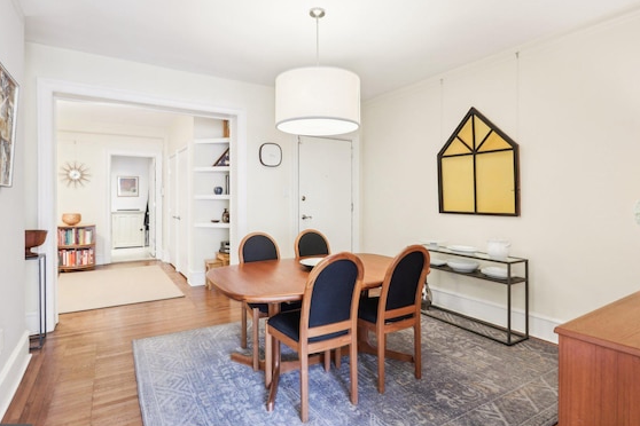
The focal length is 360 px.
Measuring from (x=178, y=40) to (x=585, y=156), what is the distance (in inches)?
135

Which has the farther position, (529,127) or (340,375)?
(529,127)

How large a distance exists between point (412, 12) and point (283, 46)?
114cm

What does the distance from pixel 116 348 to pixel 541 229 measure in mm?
3631

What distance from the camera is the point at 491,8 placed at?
2.48m

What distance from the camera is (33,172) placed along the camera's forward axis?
313cm

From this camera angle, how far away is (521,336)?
3.09 meters

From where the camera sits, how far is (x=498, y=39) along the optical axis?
117 inches

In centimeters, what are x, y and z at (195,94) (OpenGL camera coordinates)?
(-134, 128, -384)

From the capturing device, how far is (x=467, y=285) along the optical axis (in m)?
3.66

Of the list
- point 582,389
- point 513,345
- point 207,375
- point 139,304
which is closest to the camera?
point 582,389

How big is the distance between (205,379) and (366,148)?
11.6ft

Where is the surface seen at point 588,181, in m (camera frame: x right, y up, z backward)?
(2.06, 0.24, -2.74)

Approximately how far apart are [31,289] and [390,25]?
378 cm

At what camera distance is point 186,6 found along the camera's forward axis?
247cm

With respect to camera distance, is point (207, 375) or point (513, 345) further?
point (513, 345)

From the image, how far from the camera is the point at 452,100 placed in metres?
3.70

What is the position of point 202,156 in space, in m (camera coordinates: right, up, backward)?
(-1.64, 0.79, -4.96)

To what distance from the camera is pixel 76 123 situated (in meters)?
6.04

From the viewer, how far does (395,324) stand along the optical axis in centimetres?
226

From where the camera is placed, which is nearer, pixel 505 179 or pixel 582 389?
pixel 582 389

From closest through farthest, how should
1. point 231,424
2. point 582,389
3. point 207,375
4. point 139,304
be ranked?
point 582,389 → point 231,424 → point 207,375 → point 139,304

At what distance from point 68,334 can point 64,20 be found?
2590 mm
